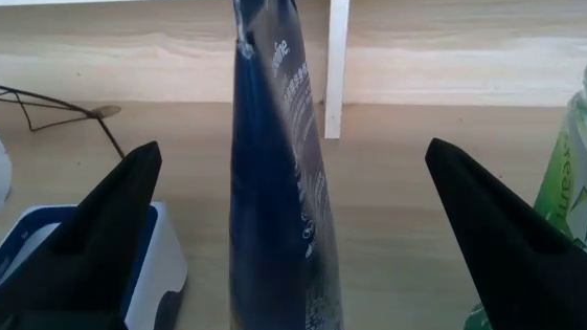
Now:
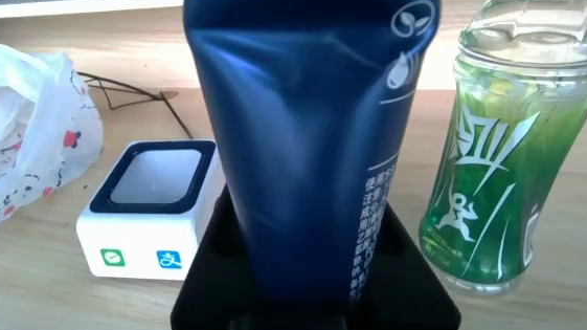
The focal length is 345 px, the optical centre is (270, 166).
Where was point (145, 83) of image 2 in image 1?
[78, 96]
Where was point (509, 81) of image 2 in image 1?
out of view
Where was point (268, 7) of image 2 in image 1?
moved
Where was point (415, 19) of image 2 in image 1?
moved
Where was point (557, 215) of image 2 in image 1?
out of view
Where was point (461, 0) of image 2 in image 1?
[461, 2]
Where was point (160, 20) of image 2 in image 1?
[92, 18]
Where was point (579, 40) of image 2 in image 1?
out of view
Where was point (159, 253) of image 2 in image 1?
out of view
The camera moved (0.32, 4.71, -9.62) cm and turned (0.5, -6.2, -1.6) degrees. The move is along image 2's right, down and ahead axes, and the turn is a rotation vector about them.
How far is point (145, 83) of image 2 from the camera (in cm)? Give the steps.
In image 1: (78, 96)
Lens distortion: small
Corrected for the turn = (78, 96) rotated by (-0.5, 6.2, 1.6) degrees = (126, 98)
Parallax in x = 126 − 145 = -19 px
Pixels from centre = 126 − 270 = -144 px
Depth = (focal length × move right − pixels from centre × move ahead) / parallax = (345 × 0.32 − (-144) × (-9.62)) / (-19) = (110.4 − 1385.28) / (-19) = -1274.88 / (-19) = 67.1 cm
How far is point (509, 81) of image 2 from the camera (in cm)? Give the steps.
In image 1: out of view, so can't triangulate
Estimated depth ≈ 16.3 cm
